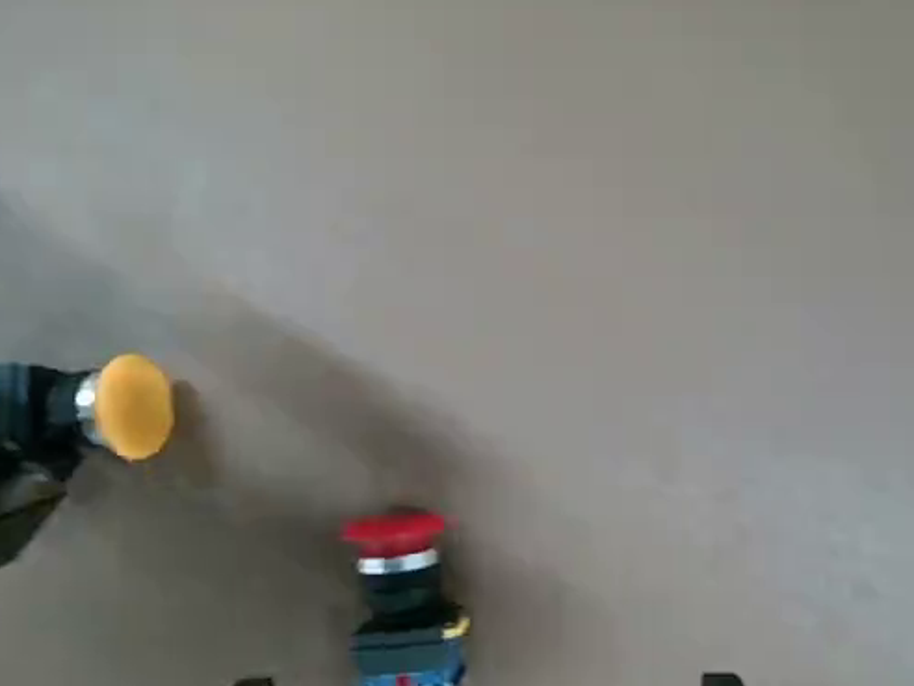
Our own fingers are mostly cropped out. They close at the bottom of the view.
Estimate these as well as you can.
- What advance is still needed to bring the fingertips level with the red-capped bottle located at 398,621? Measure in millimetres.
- about 95 millimeters
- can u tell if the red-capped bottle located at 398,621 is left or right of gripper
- left
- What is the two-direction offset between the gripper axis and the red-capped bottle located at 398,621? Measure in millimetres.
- 40 millimeters left and 25 millimeters down
